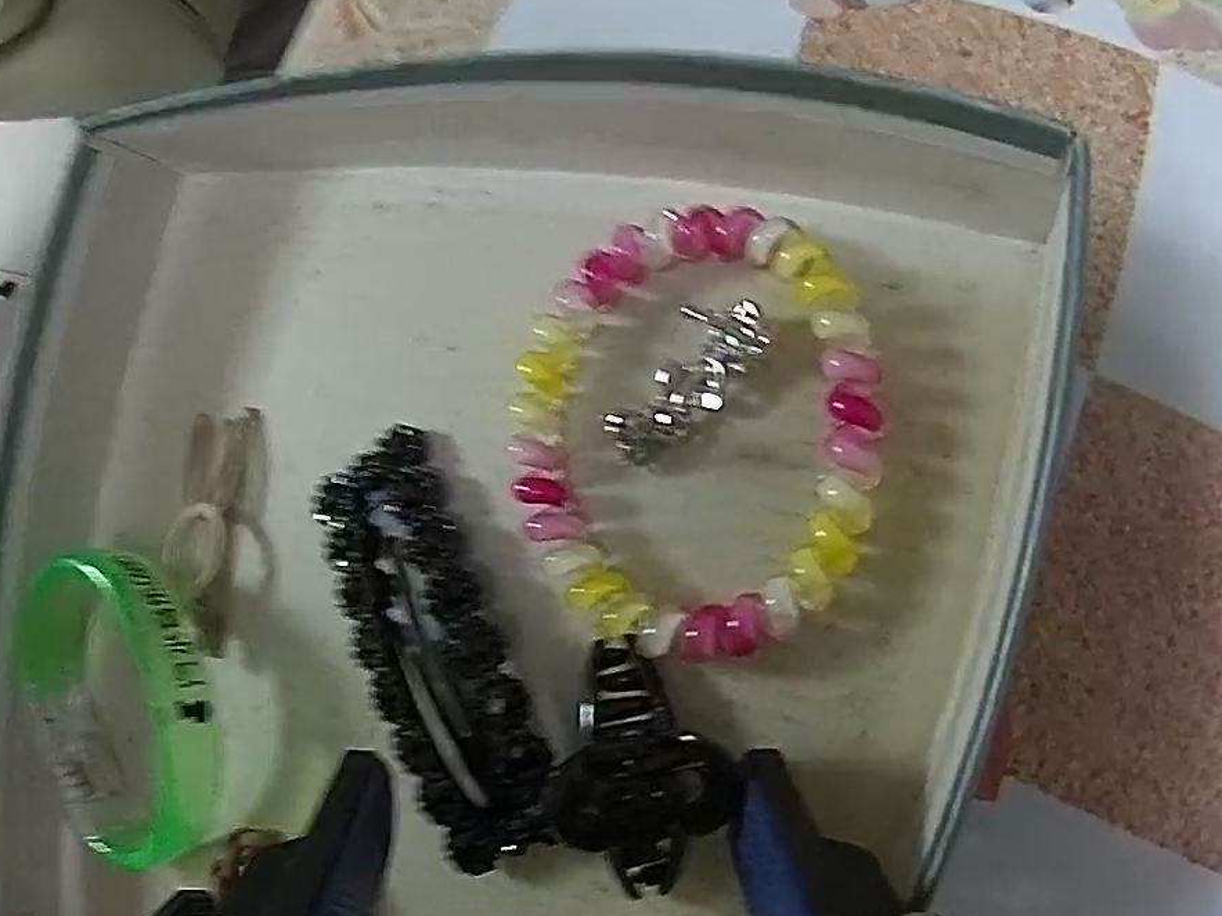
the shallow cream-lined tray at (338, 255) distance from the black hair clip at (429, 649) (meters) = 0.087
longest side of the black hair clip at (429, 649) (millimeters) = 78
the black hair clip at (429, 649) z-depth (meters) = 0.146
